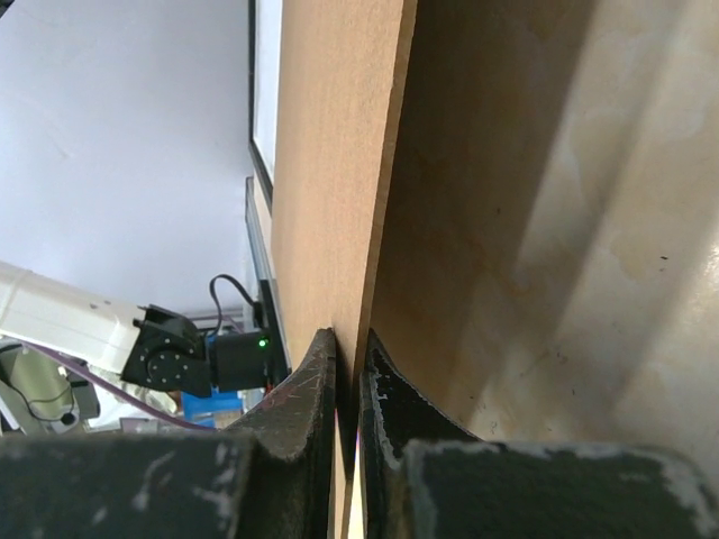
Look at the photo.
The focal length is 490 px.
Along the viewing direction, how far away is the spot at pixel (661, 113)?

Roughly 83mm

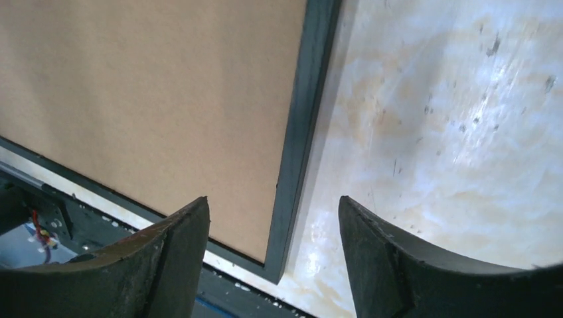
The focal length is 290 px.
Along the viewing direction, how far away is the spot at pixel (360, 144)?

Roughly 184mm

